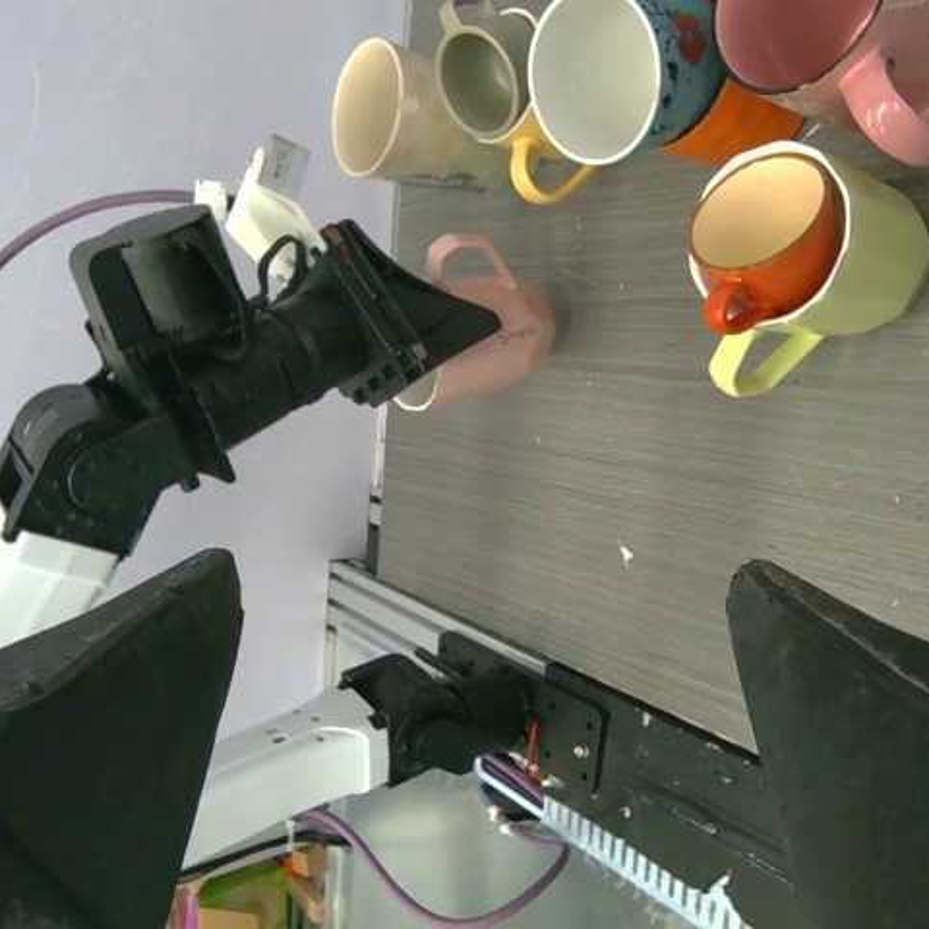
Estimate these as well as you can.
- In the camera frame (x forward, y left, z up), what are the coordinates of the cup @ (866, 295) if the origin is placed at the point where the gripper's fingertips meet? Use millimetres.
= (234, -172, 101)
